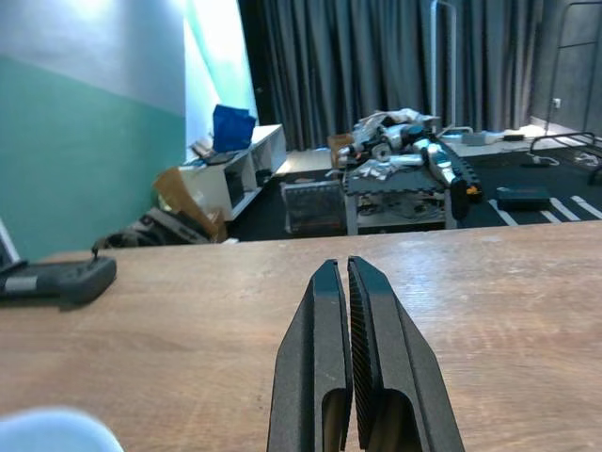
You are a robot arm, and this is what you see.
[INFO] less depth (the point at (462, 240) vs the point at (102, 349)): the point at (102, 349)
[INFO] est. distance the point at (295, 244) to the point at (142, 332): 22.7 cm
[INFO] camera depth of the point at (523, 393): 26.6 cm
[INFO] the point at (229, 382) depth value: 31.9 cm
[INFO] sensor-to-point at (481, 306) distance: 35.8 cm
[INFO] depth at the point at (142, 332): 40.1 cm
[INFO] the point at (295, 244) camera distance: 53.7 cm
